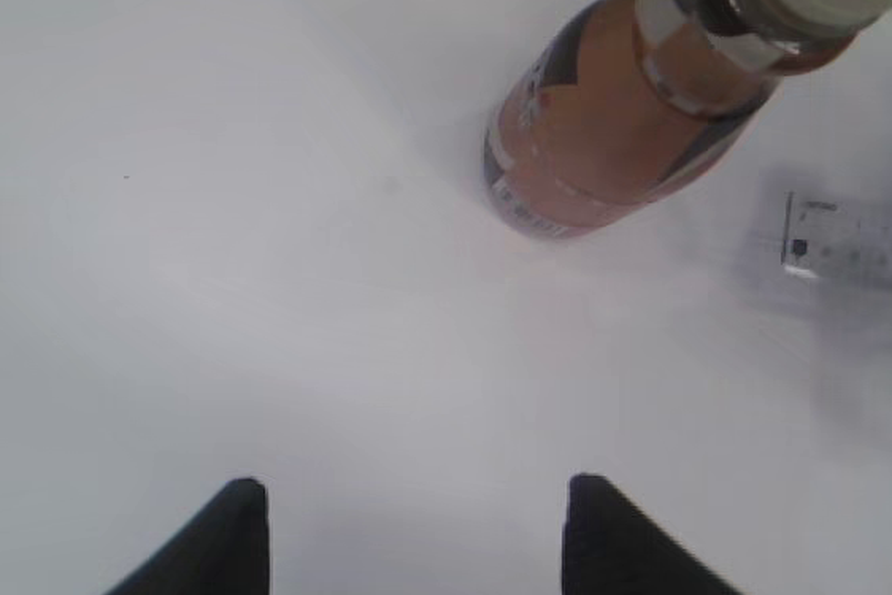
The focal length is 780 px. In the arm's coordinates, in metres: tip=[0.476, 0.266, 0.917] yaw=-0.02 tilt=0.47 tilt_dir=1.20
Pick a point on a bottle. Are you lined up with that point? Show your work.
Bottle: pixel (654, 80)
Going straight down, the gripper lands at: (336, 453)
Offset right in the image ≈ 0.061 m
Offset up in the image ≈ 0.092 m
Image right, in the arm's axes = (cos(yaw), sin(yaw)) = (cos(-0.02), sin(-0.02)) = (1.000, -0.020)
Image up, in the arm's axes = (-sin(yaw), cos(yaw)) = (0.020, 1.000)
Move = offset right · image right + offset up · image up = 0.061 · (1.000, -0.020) + 0.092 · (0.020, 1.000) = (0.063, 0.091) m
Target = tip + move = (0.476, 0.266) + (0.063, 0.091) = (0.539, 0.357) m
Distance to move = √(0.063² + 0.091²) = 0.111 m
Lined up (within 0.02 m)? 0.111 ≥ 0.02, so no
